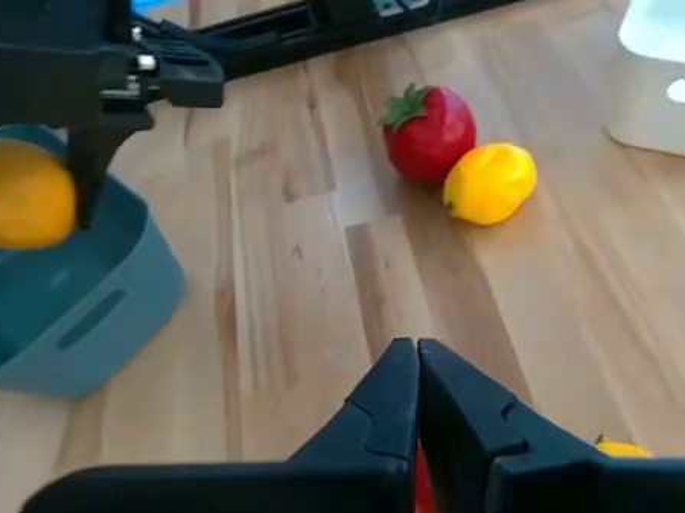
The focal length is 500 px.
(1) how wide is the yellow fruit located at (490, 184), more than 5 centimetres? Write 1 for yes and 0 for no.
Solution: 1
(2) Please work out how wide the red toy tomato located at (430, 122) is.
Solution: 6 centimetres
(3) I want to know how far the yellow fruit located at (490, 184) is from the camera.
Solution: 32 centimetres
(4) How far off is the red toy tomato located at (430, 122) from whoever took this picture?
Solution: 33 centimetres
